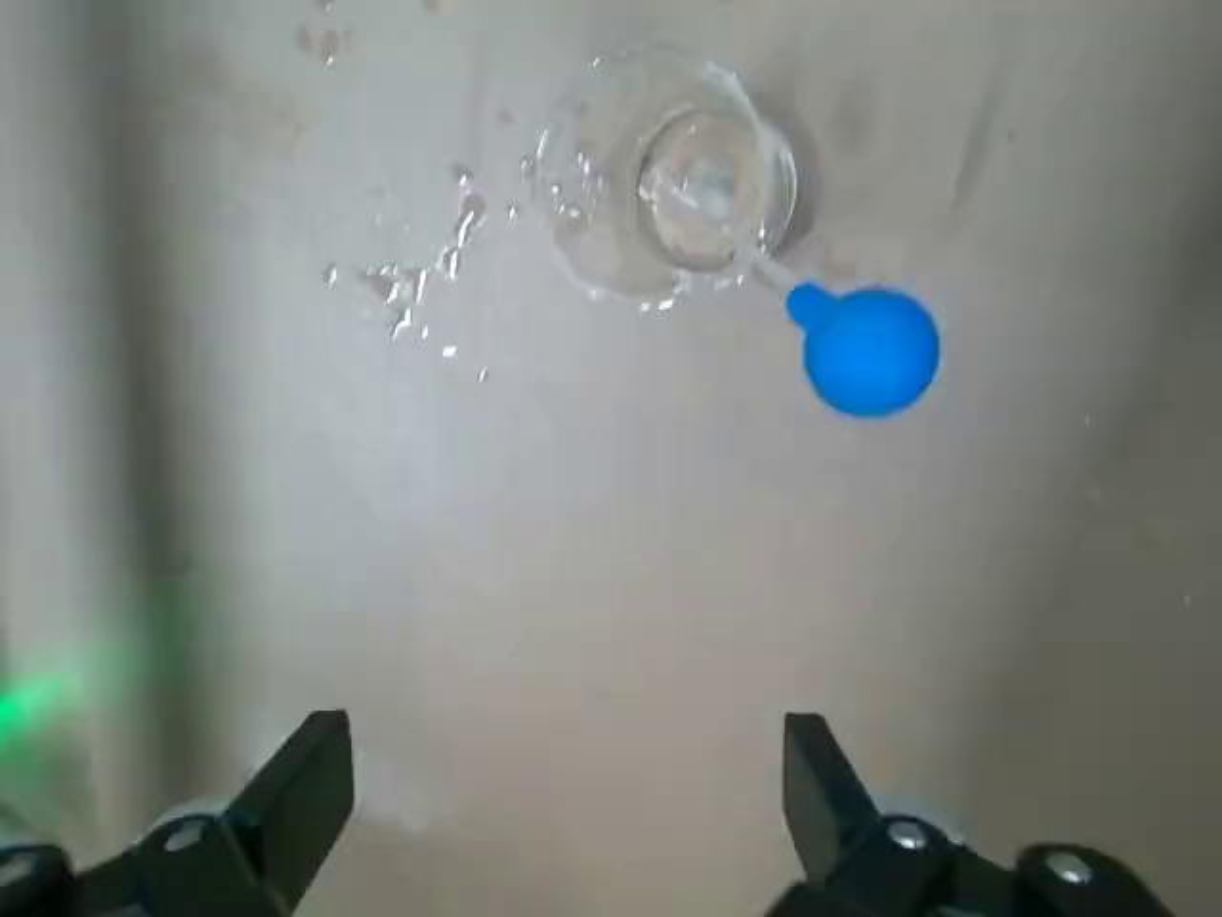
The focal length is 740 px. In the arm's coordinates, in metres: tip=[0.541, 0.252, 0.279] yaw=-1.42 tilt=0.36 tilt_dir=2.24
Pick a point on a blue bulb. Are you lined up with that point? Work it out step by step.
Blue bulb: pixel (871, 339)
Spot straight below the gripper: (754, 422)
Offset right in the image ≈ 0.054 m
Offset up in the image ≈ 0.073 m
Image right, in the arm's axes = (cos(yaw), sin(yaw)) = (cos(-1.42), sin(-1.42)) = (0.150, -0.989)
Image up, in the arm's axes = (-sin(yaw), cos(yaw)) = (0.989, 0.150)
Move = offset right × image right + offset up × image up = 0.054 × (0.150, -0.989) + 0.073 × (0.989, 0.150) = (0.080, -0.042) m
New position = tip + move = (0.541, 0.252) + (0.080, -0.042) = (0.621, 0.210) m
Distance to move = √(0.080² + (-0.042)²) = 0.090 m
Lined up (within 0.02 m)? 0.090 ≥ 0.02, so no
